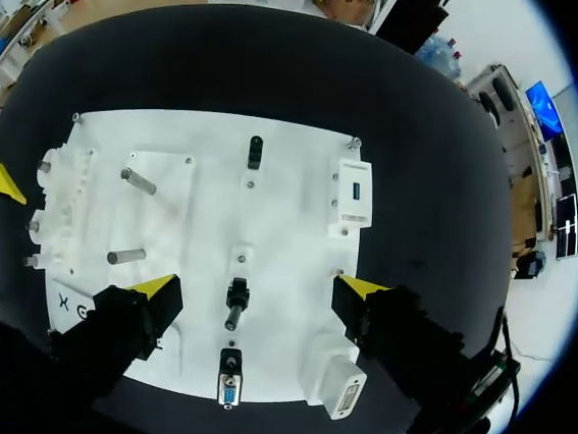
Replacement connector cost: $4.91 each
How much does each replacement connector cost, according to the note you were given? $4.91
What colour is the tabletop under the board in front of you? Dark grey or black
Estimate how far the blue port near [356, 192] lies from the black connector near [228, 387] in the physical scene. 154 millimeters
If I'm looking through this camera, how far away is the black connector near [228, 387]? 96 millimeters
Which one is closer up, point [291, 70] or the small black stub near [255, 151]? the small black stub near [255, 151]
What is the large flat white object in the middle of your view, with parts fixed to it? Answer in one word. Board
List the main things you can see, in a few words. White board, metal pegs, connectors, gripper fingers, dark table
